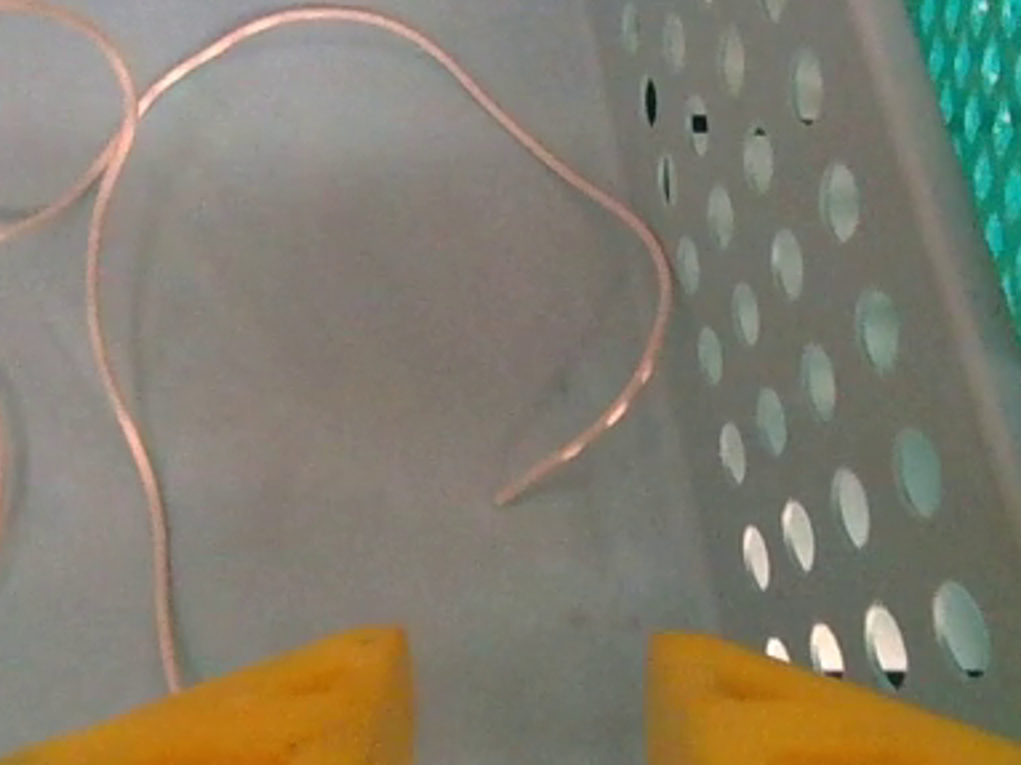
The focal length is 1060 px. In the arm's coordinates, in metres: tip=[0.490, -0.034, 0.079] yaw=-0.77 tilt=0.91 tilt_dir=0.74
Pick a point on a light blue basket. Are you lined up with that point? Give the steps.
Light blue basket: pixel (729, 54)
Spot straight below the gripper: (482, 729)
Offset right in the image ≈ 0.029 m
Offset up in the image ≈ 0.081 m
Image right, in the arm's axes = (cos(yaw), sin(yaw)) = (cos(-0.77), sin(-0.77)) = (0.718, -0.696)
Image up, in the arm's axes = (-sin(yaw), cos(yaw)) = (0.696, 0.718)
Move = offset right × image right + offset up × image up = 0.029 × (0.718, -0.696) + 0.081 × (0.696, 0.718) = (0.077, 0.038) m
Goal = tip + move = (0.490, -0.034) + (0.077, 0.038) = (0.567, 0.004) m
Distance to move = √(0.077² + 0.038²) = 0.086 m
Lined up (within 0.02 m)? 0.086 ≥ 0.02, so no
